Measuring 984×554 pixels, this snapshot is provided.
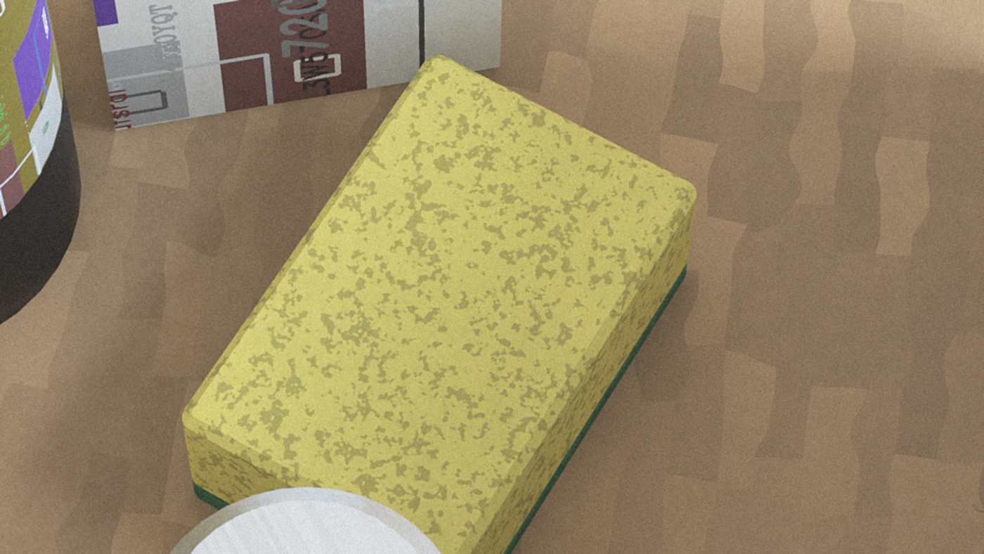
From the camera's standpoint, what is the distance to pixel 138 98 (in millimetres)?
726

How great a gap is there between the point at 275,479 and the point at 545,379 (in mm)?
56

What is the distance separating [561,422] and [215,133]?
112mm

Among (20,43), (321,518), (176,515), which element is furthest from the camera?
(176,515)

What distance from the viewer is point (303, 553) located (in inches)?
21.62

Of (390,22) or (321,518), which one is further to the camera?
(390,22)

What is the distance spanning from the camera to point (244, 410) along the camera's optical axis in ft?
2.185

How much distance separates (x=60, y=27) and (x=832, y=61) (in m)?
0.168

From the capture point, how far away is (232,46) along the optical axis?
71.5 centimetres

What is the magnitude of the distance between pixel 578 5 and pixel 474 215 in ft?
0.277

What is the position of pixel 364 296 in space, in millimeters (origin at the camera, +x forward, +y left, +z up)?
(677, 25, -4)

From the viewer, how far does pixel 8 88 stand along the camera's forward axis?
0.650 m

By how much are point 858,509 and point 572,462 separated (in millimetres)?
59

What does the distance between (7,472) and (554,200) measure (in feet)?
0.409

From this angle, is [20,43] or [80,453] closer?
[20,43]

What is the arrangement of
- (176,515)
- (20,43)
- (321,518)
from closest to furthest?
(321,518)
(20,43)
(176,515)

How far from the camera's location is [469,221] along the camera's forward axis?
68.5cm

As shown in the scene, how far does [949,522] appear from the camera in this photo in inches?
27.48

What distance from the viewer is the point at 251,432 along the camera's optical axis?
664mm

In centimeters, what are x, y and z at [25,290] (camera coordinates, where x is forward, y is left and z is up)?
(71.3, 9.7, -0.3)

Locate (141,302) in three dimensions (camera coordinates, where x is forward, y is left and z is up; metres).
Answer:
(0.718, 0.073, -0.005)

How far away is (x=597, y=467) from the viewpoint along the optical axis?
2.305 feet
